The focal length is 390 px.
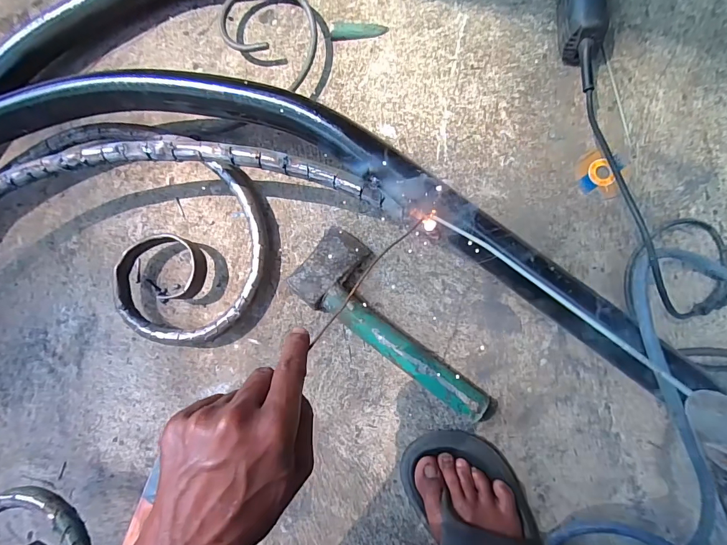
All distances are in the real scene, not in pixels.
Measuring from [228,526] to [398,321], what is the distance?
29.1 cm

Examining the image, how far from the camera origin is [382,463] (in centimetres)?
45.0

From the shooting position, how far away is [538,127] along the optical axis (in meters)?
0.469

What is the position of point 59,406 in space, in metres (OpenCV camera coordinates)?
(-0.392, 0.173, 0.501)

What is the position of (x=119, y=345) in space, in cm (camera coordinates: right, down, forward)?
(-31.5, 9.4, 50.1)

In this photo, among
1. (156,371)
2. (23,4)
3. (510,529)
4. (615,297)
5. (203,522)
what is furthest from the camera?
(23,4)

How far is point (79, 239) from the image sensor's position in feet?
1.718

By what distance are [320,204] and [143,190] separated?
24.4 cm

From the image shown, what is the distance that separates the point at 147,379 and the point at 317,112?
1.268 feet

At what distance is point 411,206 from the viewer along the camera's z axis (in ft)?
1.238

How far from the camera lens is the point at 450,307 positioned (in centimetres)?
45.9

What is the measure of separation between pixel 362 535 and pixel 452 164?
1.477 ft

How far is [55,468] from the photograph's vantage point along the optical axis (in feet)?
1.618

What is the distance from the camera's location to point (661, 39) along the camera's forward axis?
467 mm

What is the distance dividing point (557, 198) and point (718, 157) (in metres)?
0.185

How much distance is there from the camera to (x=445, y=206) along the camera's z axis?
38.0cm

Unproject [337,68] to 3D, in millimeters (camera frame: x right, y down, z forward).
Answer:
(-34, -266, 506)

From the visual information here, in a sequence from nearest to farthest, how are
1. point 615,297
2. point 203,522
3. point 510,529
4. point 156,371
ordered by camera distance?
point 203,522 < point 510,529 < point 615,297 < point 156,371

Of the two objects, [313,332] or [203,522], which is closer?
[203,522]

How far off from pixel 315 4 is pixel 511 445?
0.605 meters

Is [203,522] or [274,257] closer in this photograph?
[203,522]

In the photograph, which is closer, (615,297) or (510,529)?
(510,529)

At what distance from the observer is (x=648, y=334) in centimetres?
33.6
